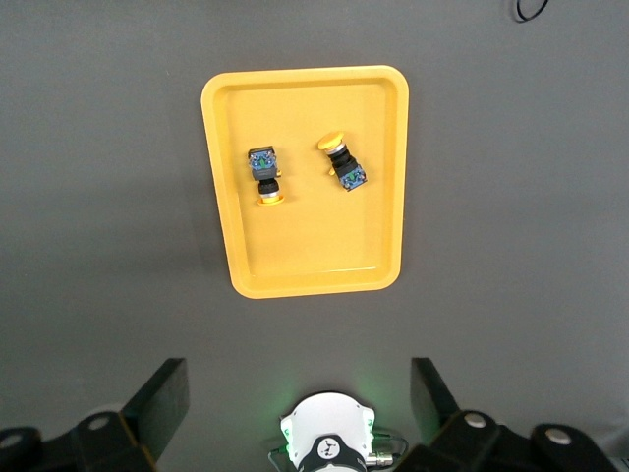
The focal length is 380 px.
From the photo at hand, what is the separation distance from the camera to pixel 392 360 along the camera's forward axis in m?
0.71

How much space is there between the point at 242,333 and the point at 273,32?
0.47 meters

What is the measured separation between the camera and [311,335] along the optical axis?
0.68 m

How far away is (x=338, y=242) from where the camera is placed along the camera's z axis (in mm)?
603

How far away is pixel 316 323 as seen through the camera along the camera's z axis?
66.8 cm

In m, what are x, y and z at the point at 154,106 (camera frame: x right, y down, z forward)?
(-0.216, -0.174, 0.503)

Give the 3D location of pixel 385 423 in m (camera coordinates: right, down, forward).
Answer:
(0.143, 0.387, 0.789)

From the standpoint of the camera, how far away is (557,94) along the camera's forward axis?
0.53 m

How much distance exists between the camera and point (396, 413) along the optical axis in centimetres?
77.7

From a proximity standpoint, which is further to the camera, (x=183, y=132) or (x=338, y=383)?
(x=338, y=383)

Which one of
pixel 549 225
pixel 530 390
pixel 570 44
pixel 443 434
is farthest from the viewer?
pixel 530 390

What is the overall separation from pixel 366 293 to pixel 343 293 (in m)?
0.04

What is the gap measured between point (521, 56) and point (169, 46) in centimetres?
45.8

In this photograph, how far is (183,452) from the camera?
792 mm

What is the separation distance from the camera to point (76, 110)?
49.8 centimetres

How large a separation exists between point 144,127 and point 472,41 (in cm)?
44.8

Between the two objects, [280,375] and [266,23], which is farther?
[280,375]

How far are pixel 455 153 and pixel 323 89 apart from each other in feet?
0.70

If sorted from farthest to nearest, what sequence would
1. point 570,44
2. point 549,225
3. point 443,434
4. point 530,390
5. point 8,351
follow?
point 530,390, point 8,351, point 549,225, point 570,44, point 443,434

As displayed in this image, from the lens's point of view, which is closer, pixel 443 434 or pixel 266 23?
pixel 443 434

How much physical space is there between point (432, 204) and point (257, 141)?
0.915 feet

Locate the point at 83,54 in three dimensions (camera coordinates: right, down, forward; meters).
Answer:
(-0.293, -0.229, 0.472)

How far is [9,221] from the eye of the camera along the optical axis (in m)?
0.56
